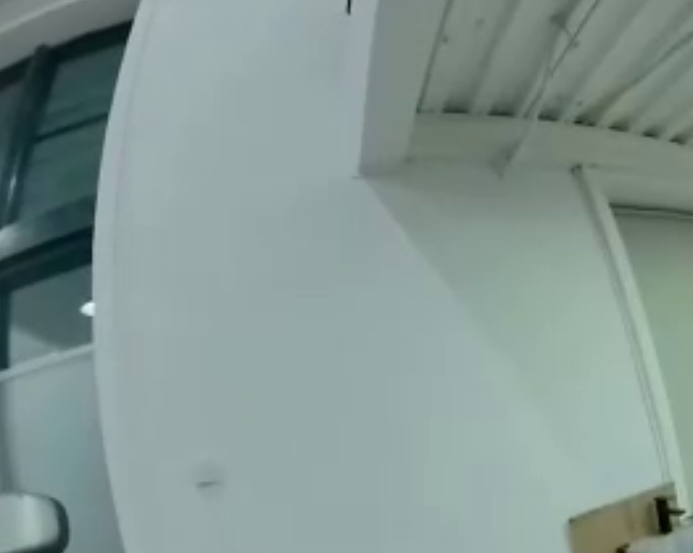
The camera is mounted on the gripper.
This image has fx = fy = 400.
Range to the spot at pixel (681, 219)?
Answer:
It's 215 cm away.
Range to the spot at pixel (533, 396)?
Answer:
It's 144 cm away.
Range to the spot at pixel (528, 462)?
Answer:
It's 132 cm away.
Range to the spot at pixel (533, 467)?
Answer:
It's 130 cm away.
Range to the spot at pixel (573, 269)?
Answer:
It's 173 cm away.
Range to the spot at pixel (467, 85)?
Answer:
It's 180 cm away.
